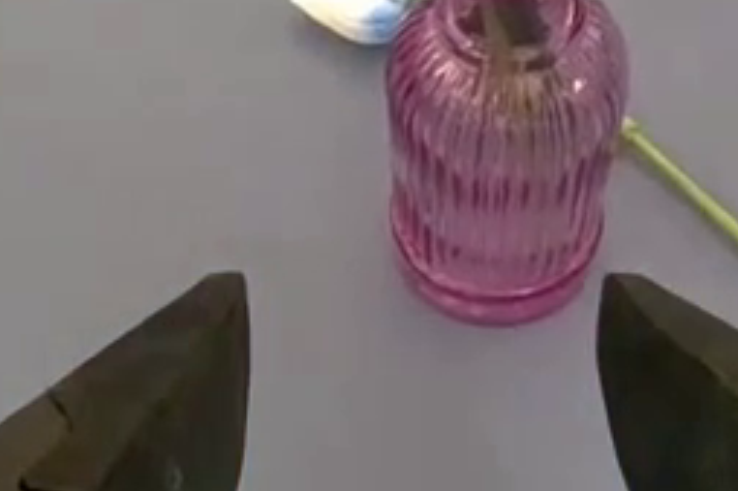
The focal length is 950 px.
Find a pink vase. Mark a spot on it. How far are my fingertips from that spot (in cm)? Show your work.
Where the fingertips would meet: pixel (434, 317), depth ~ 10.9 cm
Pink vase: pixel (504, 155), depth ~ 22.3 cm
Ahead = object depth - fingertip depth = 22.3 - 10.9 = 11.4 cm
Right of the fingertips ~ 2.8 cm
Down from the fingertips ~ -1.9 cm
Straight-line distance = sqrt(ahead**2 + right**2 + down**2) = sqrt(11.4**2 + 2.8**2 + (-1.9)**2) = 11.9 cm
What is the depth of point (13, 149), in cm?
33.8
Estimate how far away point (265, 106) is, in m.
0.339
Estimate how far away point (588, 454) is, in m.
0.261
